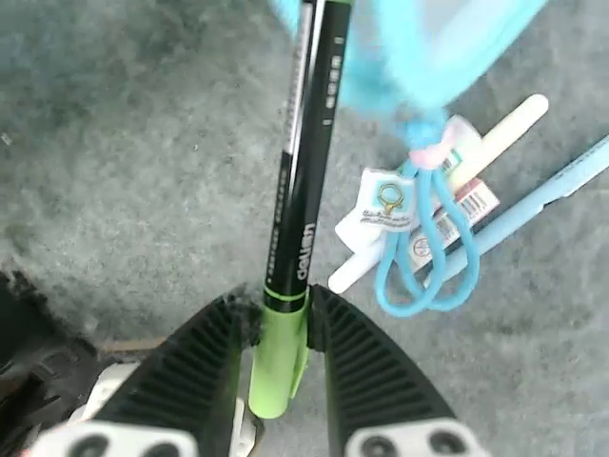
Tell me how far into the scene the white pen at x=504, y=128 sits, measured from the camera.
8.3 inches
I want to know how far the spot at pixel x=434, y=356 is from the camera.
10.4 inches
Is the separation between the black pen at x=301, y=190 and the camera under 7 inches? Yes or no?
yes
Depth of the pale blue pen at x=553, y=185 from the viewer?
8.8 inches
